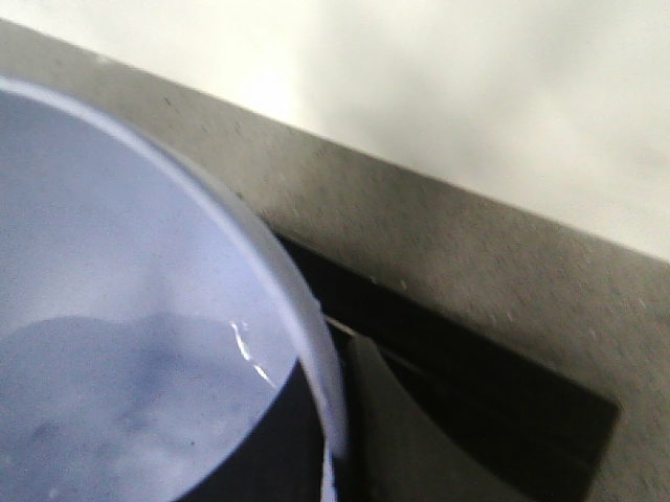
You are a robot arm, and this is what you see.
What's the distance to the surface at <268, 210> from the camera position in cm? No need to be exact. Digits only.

46

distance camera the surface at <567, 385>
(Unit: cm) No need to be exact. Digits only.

32

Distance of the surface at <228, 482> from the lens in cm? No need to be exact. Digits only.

6

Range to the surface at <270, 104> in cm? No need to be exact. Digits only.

49

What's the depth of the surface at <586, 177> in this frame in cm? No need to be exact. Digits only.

33

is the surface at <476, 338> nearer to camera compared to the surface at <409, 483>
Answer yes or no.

no

